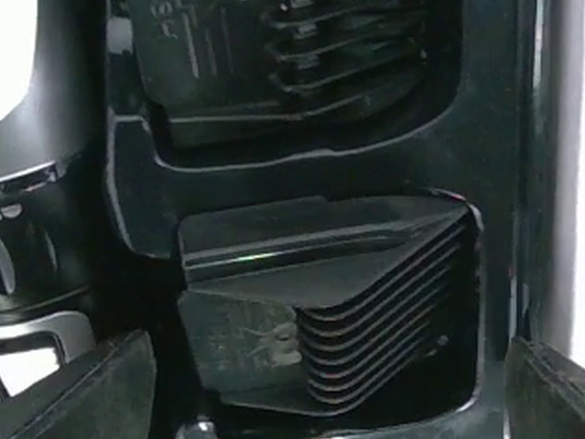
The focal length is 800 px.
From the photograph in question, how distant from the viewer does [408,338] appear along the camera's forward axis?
5.86 inches

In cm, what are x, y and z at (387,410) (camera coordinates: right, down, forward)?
(1.9, 3.8, 15.7)

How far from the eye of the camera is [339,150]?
131 millimetres

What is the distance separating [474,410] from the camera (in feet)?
0.514

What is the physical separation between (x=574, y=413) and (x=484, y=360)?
0.046 meters

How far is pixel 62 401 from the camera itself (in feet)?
0.355

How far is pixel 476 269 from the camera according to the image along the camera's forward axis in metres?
0.143

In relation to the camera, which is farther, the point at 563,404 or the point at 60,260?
the point at 60,260

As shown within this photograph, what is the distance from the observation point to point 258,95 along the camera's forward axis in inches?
5.08

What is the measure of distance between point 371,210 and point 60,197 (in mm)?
51

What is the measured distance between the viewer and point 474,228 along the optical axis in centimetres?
13.9

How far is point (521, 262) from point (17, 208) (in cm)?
8.6

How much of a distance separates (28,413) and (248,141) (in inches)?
2.15

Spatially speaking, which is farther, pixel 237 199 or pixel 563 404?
pixel 237 199

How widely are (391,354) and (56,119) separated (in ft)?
0.238

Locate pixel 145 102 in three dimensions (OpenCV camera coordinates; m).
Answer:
(-0.023, -0.018, 0.128)

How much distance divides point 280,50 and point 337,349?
55 mm

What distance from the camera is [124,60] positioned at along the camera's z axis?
12.7cm

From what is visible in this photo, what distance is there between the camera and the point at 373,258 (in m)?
0.139

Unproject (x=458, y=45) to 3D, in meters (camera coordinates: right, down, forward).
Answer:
(0.026, -0.027, 0.125)
